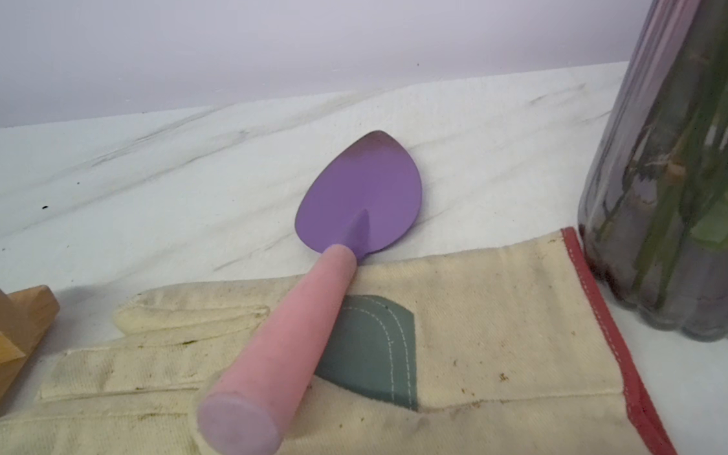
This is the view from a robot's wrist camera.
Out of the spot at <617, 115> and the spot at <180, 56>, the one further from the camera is the spot at <180, 56>.
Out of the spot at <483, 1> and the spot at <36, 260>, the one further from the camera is the spot at <483, 1>.
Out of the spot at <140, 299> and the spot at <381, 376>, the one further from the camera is the spot at <140, 299>.
